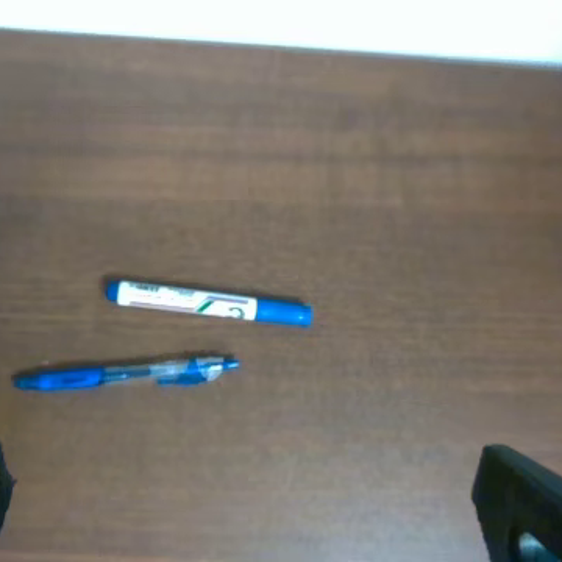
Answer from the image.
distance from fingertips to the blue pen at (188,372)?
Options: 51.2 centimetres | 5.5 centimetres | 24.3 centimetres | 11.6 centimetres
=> 24.3 centimetres
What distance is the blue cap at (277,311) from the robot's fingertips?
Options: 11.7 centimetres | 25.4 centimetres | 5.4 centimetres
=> 25.4 centimetres
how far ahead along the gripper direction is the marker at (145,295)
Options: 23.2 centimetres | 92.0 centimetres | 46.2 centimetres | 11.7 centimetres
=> 23.2 centimetres
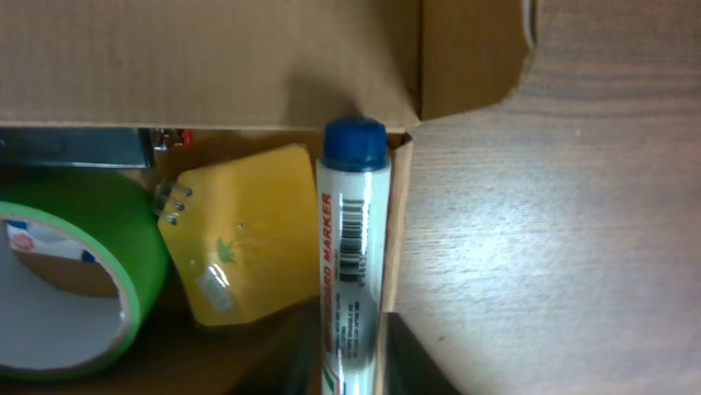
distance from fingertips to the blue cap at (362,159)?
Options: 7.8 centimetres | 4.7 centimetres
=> 4.7 centimetres
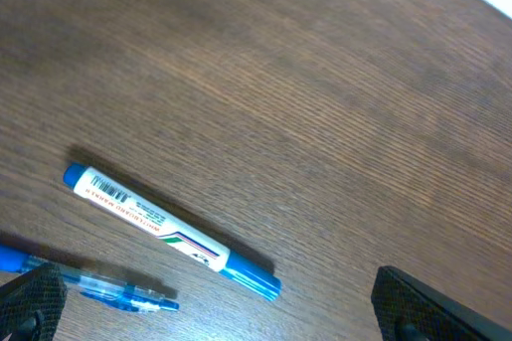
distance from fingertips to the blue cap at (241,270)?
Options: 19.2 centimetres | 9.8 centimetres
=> 9.8 centimetres
